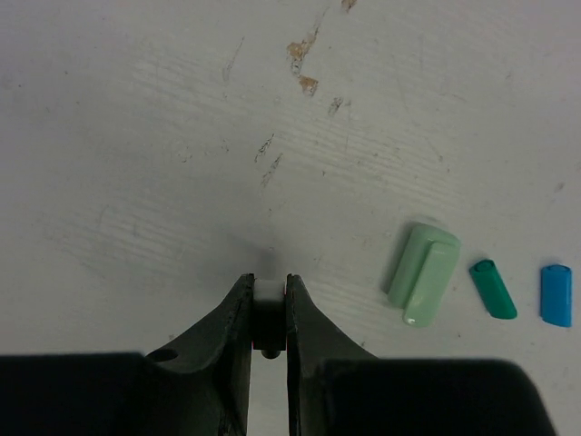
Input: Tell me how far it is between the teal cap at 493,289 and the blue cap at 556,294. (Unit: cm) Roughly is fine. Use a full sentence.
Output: In the real scene, the teal cap at 493,289 and the blue cap at 556,294 are separated by 4 cm, point to point.
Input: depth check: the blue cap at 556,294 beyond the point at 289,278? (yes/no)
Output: yes
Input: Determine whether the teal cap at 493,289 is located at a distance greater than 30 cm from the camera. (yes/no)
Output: no
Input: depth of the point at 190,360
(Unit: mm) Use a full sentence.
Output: The point at 190,360 lies at roughly 66 mm from the camera.
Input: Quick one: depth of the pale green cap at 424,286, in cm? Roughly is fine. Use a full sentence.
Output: Measured from the camera, the pale green cap at 424,286 is 16 cm away.
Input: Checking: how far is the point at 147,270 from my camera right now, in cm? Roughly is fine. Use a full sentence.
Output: The distance between the lens and the point at 147,270 is 16 cm.
